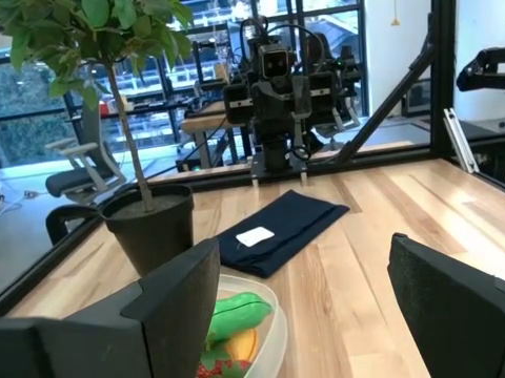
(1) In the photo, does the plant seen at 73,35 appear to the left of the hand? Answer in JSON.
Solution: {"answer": true}
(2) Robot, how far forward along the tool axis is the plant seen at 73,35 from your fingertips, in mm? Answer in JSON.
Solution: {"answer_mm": 303}
